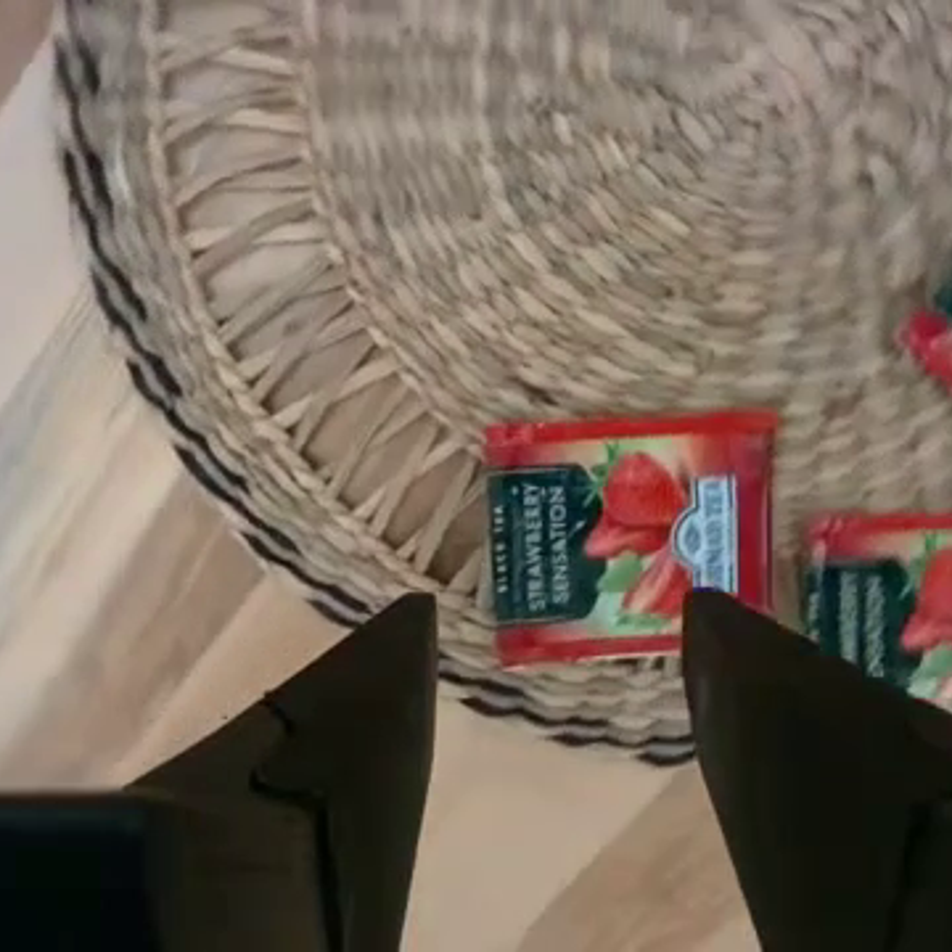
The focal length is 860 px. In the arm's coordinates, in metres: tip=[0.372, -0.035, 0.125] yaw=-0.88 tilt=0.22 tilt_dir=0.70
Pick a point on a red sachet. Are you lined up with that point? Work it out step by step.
Red sachet: at (633, 532)
Spot straight below the gripper: (527, 499)
Gap right in the image ≈ 0.029 m
Gap up in the image ≈ -0.009 m
Image right, in the arm's axes = (cos(yaw), sin(yaw)) = (cos(-0.88), sin(-0.88)) = (0.637, -0.771)
Image up, in the arm's axes = (-sin(yaw), cos(yaw)) = (0.771, 0.637)
Move = gap right · image right + gap up · image up = 0.029 · (0.637, -0.771) + (-0.009) · (0.771, 0.637) = (0.012, -0.028) m
Goal = tip + move = (0.372, -0.035) + (0.012, -0.028) = (0.384, -0.063) m
Distance to move = √(0.012² + (-0.028)²) = 0.030 m
Lined up (within 0.02 m)? 0.030 ≥ 0.02, so no
